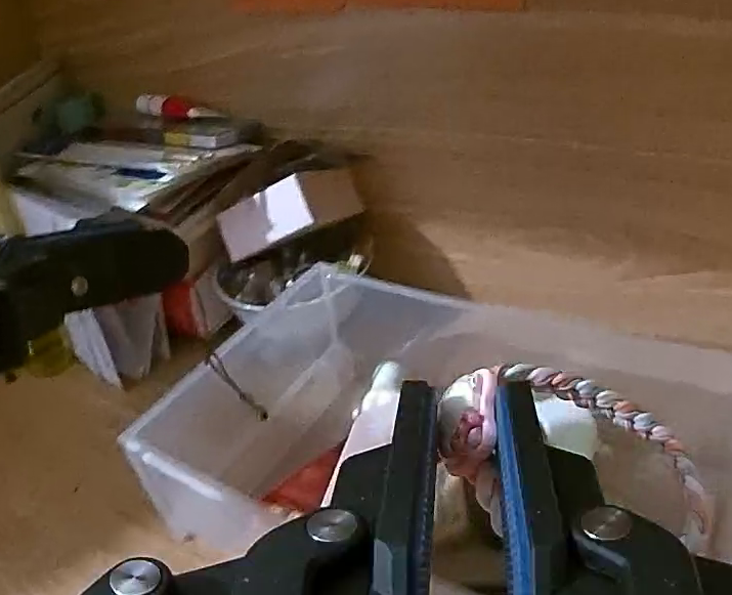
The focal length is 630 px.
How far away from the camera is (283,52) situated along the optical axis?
1.363 feet

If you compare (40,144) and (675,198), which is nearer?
(675,198)

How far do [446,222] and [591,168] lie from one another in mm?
109

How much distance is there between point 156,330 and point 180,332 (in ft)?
0.064

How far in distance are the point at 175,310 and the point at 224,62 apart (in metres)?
0.184

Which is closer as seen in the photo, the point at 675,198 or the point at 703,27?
the point at 703,27

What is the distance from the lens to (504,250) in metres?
0.417

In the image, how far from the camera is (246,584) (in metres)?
0.070

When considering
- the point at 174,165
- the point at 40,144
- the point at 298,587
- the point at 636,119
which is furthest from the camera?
the point at 40,144

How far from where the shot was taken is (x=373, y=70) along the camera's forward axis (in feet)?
1.282

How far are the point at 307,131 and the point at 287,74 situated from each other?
0.044 m

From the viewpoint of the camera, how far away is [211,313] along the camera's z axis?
44.6cm

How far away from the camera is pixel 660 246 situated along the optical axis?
1.187 ft

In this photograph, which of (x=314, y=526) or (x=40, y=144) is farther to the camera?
(x=40, y=144)

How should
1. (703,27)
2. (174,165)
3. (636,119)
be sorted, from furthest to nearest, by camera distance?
(174,165)
(636,119)
(703,27)

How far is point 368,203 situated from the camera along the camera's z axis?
0.447 metres

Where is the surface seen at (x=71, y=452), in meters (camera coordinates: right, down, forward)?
(-0.196, 0.103, 0.376)

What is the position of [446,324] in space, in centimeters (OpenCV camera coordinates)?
(4.4, 1.5, 34.2)

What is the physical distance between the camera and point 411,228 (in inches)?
17.38

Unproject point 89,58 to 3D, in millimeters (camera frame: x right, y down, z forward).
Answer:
(-256, -207, 504)

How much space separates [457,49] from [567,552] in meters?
0.337

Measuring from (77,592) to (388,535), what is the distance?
28.9cm

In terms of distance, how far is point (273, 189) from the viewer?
0.389m
